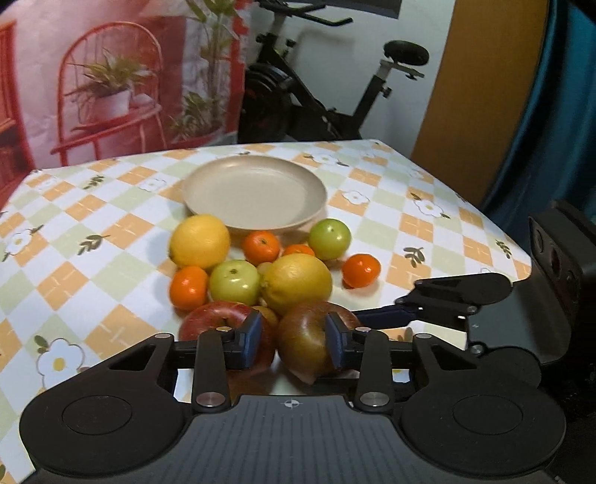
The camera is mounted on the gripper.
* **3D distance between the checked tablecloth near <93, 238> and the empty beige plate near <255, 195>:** 23.3 cm
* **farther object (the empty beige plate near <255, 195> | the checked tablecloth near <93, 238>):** the empty beige plate
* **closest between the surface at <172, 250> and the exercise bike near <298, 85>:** the surface at <172, 250>
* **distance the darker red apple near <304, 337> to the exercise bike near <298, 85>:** 135.6 cm
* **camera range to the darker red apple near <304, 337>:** 17.2 cm
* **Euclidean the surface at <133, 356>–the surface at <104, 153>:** 95.0 cm
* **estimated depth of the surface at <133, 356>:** 8.0 cm
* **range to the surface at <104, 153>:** 74.1 cm
